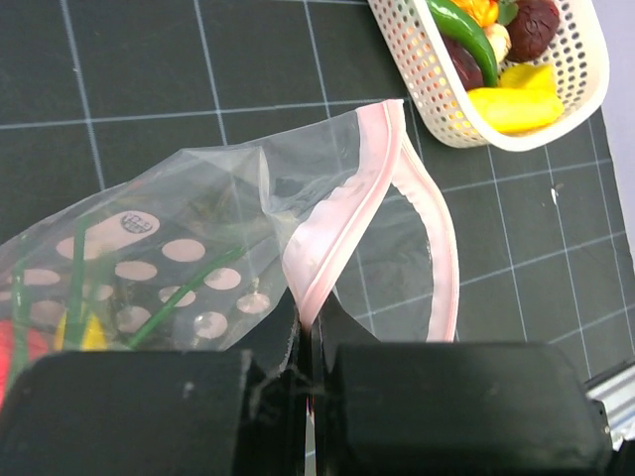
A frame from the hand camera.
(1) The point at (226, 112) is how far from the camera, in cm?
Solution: The camera is 34.9 cm from the point at (226, 112).
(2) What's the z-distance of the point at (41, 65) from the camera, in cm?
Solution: 29.5 cm or so.
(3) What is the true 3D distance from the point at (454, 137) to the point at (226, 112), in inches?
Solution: They're about 9.0 in apart.
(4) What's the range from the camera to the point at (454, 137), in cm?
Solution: Somewhere near 39.7 cm.
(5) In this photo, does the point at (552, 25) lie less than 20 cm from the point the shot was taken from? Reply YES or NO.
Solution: NO
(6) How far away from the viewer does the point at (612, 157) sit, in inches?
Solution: About 22.5 in from the camera.
